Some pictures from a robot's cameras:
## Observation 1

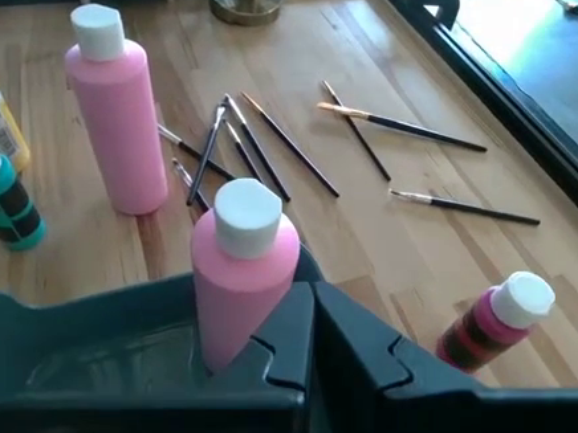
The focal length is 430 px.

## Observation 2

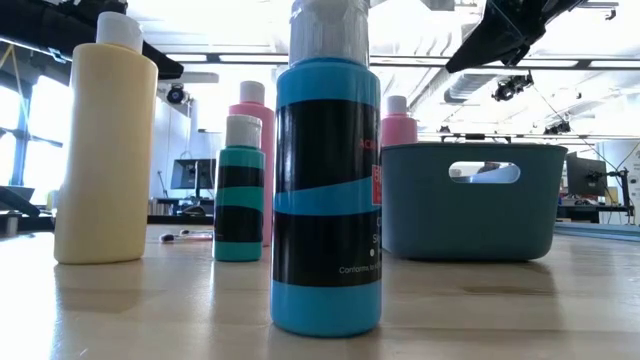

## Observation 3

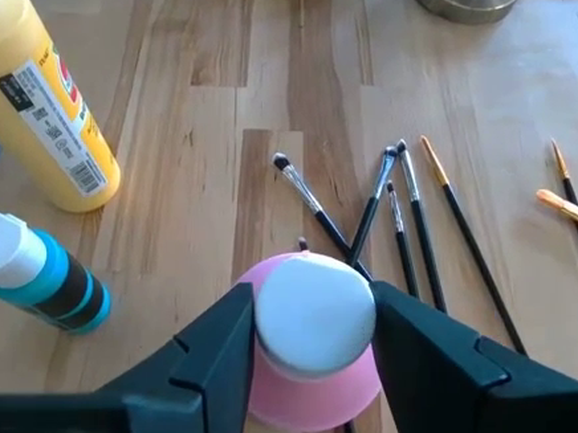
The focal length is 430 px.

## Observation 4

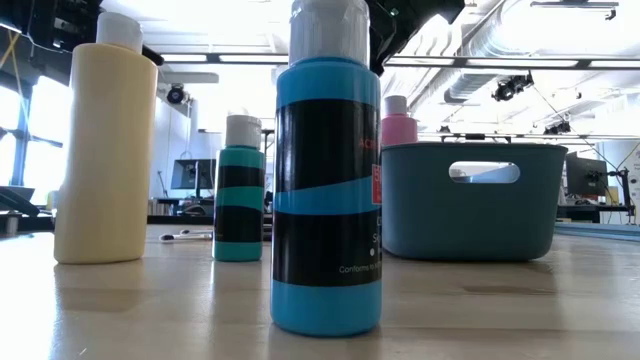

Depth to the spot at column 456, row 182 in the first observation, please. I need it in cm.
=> 42.8 cm.
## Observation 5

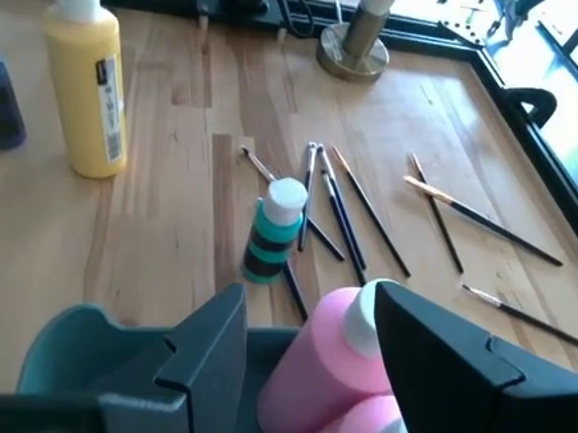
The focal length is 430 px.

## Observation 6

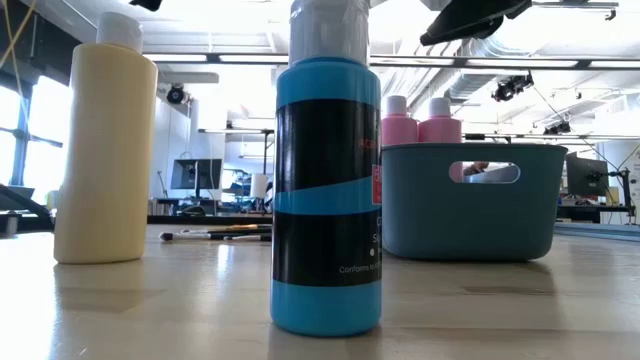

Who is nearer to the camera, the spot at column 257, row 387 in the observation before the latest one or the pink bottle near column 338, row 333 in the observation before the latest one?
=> The pink bottle near column 338, row 333 in the observation before the latest one.
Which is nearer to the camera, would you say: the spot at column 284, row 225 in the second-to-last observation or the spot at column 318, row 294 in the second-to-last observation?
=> The spot at column 284, row 225 in the second-to-last observation.
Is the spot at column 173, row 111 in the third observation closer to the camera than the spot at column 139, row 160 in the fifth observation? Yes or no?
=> Yes.
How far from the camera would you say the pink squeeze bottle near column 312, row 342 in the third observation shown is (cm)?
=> 9.1 cm.
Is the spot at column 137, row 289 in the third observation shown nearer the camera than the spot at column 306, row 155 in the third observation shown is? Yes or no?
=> Yes.
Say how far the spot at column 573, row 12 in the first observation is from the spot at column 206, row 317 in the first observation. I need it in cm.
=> 315.5 cm.
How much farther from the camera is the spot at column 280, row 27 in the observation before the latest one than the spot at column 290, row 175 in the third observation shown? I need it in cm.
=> 28.6 cm.
